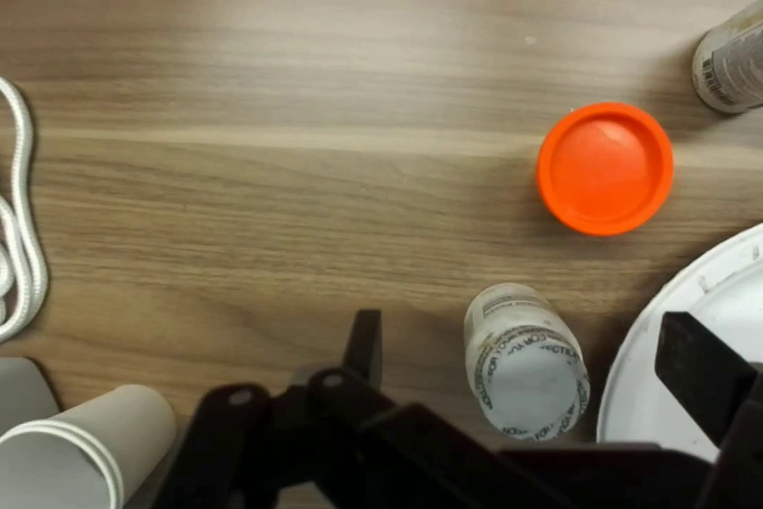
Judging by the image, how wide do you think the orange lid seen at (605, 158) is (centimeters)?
5.1 cm

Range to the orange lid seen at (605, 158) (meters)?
0.199 m

